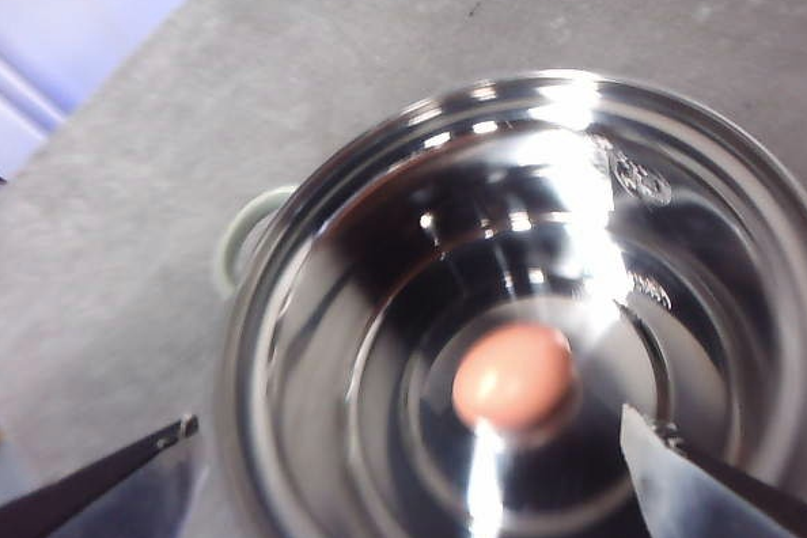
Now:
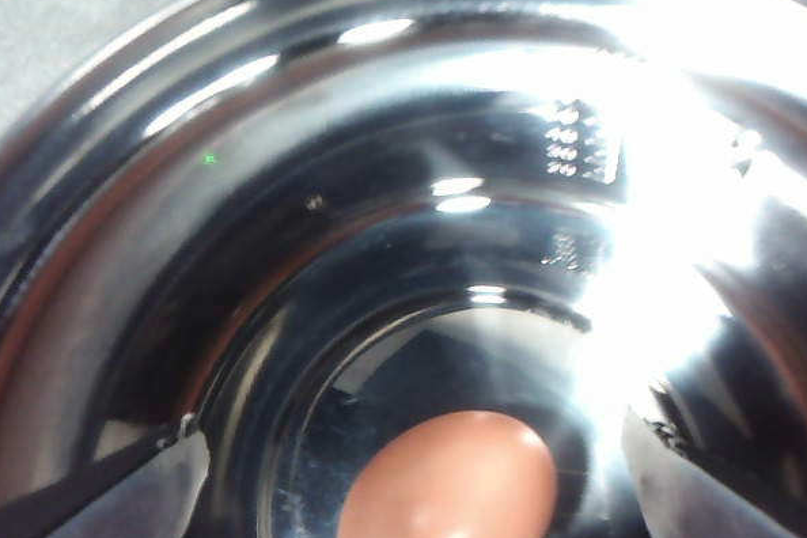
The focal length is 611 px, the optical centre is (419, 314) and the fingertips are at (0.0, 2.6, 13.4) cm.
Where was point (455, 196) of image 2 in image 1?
[523, 225]
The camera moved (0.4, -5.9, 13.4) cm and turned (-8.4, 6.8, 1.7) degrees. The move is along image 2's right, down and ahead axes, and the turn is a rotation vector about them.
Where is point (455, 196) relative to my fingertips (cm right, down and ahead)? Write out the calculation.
In image 1: (523, 225)
Lens distortion: small
Corrected for the turn = (523, 225) rotated by (8.4, -6.8, -1.7) degrees = (448, 130)
Disparity in y = 130 - 196 = -66 px
Pixels from centre = 130 - 314 = -184 px
Depth = (focal length * move down - pixels from centre * move ahead) / disparity = (611 * (-5.9) - (-184) * 13.4) / (-66) = (-3604.9 - (-2465.6)) / (-66) = -1139.3 / (-66) = 17.3 cm
Right of the camera = (x - centre x) * depth / focal length = (455 - 419) * 17.3 / 611 = 1.0 cm
Down from the camera = (y - centre y) * depth / focal length = (196 - 314) * 17.3 / 611 = -3.3 cm
From the fingertips = (right, down, depth) - fingertips = (1.0, -3.3, 17.3) - (0.0, 2.6, 13.4) = (1.0, -5.9, 3.9) cm
Between the fingers? no
